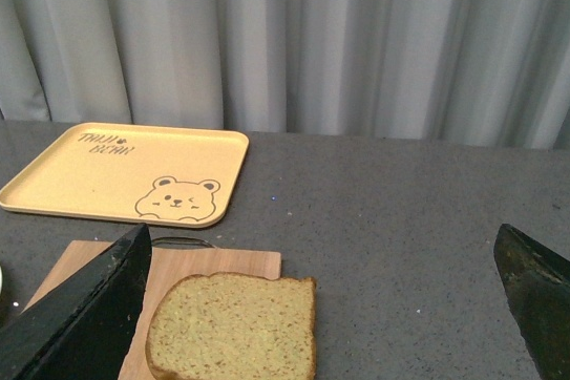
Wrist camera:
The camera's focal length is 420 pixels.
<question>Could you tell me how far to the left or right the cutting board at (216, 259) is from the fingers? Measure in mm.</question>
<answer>Best guess: 77 millimetres to the left.</answer>
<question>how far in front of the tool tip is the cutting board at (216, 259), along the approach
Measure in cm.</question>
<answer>25.2 centimetres or so.</answer>
